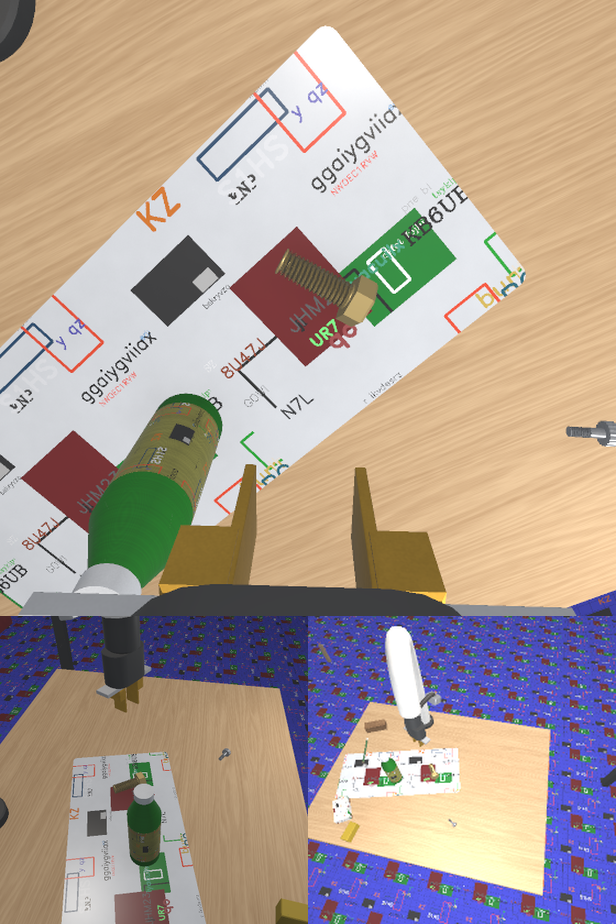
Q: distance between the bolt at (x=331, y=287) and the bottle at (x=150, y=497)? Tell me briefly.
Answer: Somewhere around 0.17m.
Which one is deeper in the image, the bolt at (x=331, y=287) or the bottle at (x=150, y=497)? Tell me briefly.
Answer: That's the bolt.
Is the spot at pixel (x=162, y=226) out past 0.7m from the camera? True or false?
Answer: False
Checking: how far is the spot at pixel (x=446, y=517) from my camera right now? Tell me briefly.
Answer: 0.40m or so.
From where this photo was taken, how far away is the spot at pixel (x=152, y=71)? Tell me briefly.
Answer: I'd say 0.31m.
